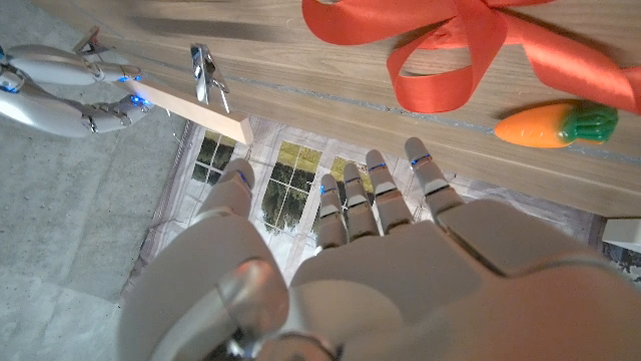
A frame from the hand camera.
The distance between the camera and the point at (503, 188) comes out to 52.2 cm.
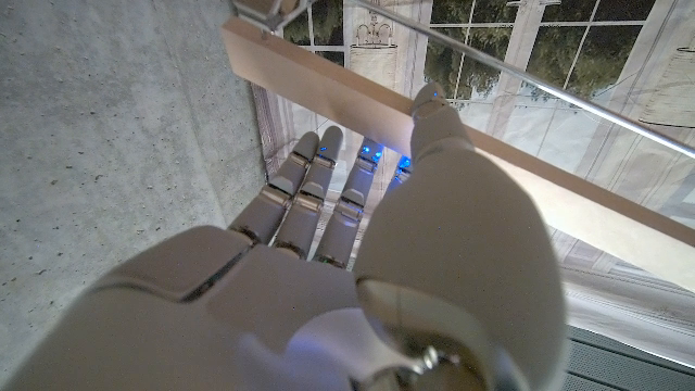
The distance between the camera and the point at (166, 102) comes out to 54.0 cm.
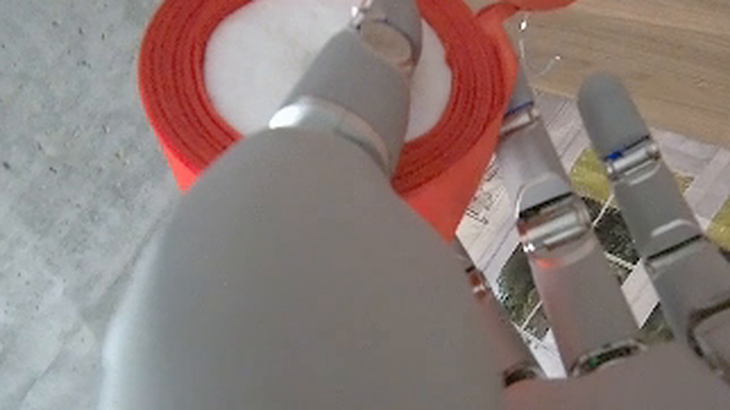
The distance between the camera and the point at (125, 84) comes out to 86.6 cm.
